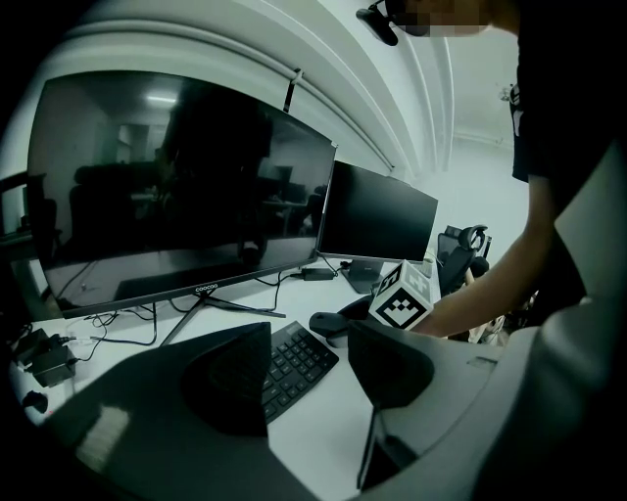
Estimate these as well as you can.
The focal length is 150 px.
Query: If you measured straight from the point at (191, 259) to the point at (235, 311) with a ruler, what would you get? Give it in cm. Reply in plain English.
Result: Roughly 19 cm in a straight line.
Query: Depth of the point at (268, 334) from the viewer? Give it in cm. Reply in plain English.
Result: I'd estimate 10 cm.
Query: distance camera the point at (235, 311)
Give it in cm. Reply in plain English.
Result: 34 cm or so.
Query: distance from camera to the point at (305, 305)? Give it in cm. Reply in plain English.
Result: Its depth is about 42 cm.
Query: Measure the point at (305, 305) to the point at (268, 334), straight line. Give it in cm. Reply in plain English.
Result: About 34 cm, straight-line.
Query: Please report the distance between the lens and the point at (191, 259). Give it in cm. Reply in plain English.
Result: About 22 cm from the camera.
